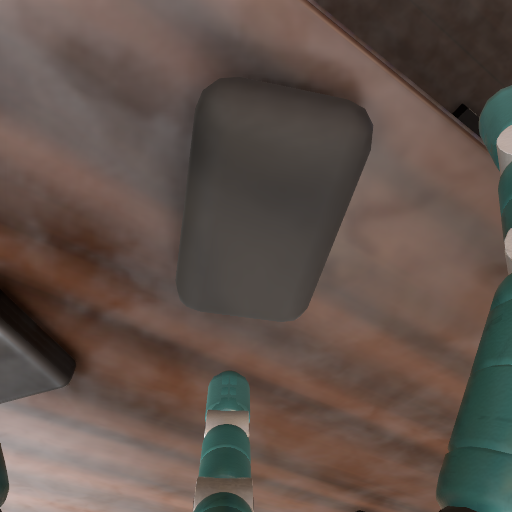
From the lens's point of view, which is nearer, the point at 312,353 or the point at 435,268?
the point at 435,268

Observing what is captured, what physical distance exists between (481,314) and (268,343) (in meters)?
0.111

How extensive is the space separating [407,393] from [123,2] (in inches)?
9.79

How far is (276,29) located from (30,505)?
41.1 cm

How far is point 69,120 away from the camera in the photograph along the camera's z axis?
150 millimetres

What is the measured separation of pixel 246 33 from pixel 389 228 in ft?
0.319

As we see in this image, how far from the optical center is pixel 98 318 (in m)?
0.215

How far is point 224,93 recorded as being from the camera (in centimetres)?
12.6

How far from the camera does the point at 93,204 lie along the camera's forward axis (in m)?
0.172

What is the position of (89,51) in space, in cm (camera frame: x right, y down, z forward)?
(-5.4, -6.6, 13.6)

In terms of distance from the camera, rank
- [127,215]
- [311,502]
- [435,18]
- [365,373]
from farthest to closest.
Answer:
[435,18]
[311,502]
[365,373]
[127,215]

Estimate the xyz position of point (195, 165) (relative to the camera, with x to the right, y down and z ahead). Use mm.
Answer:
(-20, -30, 140)

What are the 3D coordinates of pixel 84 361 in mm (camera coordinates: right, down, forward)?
(-96, 59, 237)

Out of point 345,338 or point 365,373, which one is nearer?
point 345,338

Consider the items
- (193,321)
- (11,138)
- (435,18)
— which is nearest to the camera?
(11,138)

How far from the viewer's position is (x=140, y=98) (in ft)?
0.479

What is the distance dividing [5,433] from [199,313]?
180 mm

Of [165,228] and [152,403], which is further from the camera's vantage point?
[152,403]

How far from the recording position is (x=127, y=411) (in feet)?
0.884

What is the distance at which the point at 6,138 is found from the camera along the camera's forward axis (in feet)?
0.506

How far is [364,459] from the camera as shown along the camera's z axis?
31.5 cm

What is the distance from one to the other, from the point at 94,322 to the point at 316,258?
0.407ft

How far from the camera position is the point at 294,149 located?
13.2 cm
